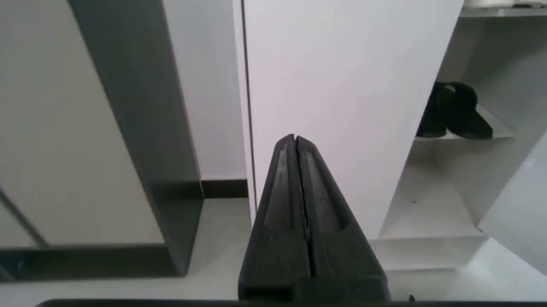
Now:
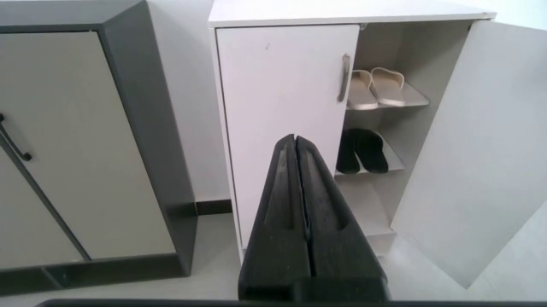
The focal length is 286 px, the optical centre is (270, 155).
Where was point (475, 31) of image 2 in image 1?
out of view
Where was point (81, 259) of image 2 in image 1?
[34, 245]
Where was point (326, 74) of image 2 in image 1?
out of view
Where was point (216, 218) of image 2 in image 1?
[228, 203]
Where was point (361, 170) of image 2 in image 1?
[448, 134]
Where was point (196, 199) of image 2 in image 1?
[202, 176]
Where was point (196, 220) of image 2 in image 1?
[200, 204]
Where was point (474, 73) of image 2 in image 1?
out of view
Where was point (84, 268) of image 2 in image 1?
[44, 256]
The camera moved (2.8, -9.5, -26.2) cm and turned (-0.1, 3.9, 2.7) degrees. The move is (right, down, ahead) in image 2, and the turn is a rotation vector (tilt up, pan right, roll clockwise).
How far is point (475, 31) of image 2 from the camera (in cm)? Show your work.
In image 1: out of view, so can't triangulate
Depth by eye ≈ 51.9 cm
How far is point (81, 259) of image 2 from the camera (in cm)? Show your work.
In image 1: (34, 245)
Lens distortion: small
Without the rotation = (34, 245) rotated by (0.1, -3.9, -2.7) degrees = (4, 262)
Parallax in x = 4 - 81 = -77 px
Pixels from centre = 4 - 270 = -266 px
Depth = (focal length · move right - pixels from centre · move ahead) / parallax = (286 · 2.8 - (-266) · (-26.2)) / (-77) = (800.8 - 6969.2) / (-77) = -6168.4 / (-77) = 80.1 cm
